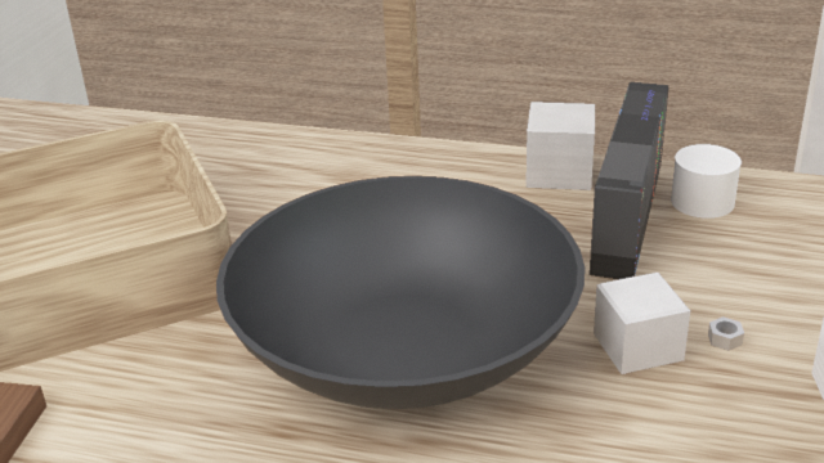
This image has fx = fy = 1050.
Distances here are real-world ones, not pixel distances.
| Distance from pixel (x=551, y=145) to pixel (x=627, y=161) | 0.069m |
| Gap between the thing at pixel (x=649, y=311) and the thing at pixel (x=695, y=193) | 0.093m |
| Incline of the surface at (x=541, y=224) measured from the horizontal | 67° |
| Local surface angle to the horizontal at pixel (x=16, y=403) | 1° |
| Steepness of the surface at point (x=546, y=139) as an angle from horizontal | 90° |
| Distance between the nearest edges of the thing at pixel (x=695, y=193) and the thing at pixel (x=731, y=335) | 0.091m |
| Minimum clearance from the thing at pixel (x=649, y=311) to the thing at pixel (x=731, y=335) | 0.016m |
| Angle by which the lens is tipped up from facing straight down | 58° |
